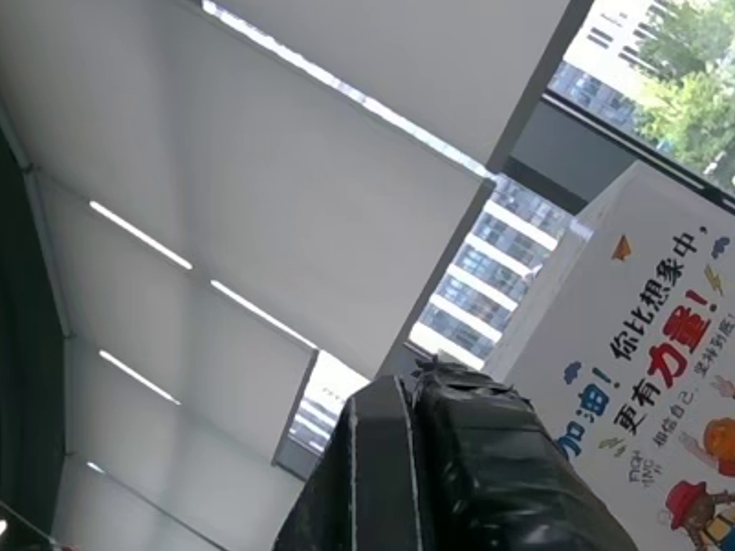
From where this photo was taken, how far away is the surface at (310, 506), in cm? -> 6.7
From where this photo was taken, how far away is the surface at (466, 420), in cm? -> 7.2
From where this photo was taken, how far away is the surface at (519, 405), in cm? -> 7.7
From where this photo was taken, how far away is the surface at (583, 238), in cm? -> 37.3
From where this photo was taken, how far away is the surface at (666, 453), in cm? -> 32.9
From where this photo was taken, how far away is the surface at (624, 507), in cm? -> 32.5
